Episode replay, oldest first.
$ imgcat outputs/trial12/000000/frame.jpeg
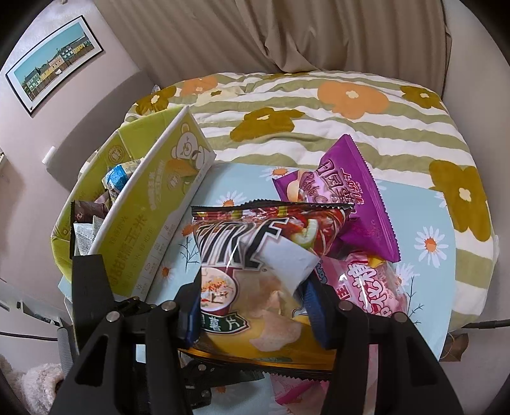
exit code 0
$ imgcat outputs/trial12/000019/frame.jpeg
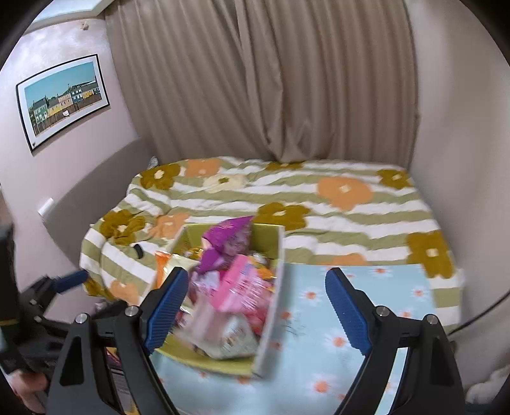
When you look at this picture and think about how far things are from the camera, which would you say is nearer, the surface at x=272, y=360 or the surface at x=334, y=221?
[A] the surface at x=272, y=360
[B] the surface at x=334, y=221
A
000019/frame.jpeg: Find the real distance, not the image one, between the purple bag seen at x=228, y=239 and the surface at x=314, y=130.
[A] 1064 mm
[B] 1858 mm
A
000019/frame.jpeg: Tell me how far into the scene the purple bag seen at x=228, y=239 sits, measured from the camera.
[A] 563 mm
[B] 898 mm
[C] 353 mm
C
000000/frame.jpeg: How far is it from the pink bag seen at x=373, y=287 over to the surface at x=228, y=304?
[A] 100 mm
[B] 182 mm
A
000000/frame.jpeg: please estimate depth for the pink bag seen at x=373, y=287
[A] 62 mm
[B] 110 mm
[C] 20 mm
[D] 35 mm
B
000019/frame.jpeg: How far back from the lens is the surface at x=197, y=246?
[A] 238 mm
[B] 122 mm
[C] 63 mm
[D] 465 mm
D
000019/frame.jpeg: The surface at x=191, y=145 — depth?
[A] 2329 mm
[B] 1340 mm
B
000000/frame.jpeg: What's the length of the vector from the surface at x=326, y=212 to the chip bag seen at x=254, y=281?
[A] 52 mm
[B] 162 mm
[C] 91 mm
A
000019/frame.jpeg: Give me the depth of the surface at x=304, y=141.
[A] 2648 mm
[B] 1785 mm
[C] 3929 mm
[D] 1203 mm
D
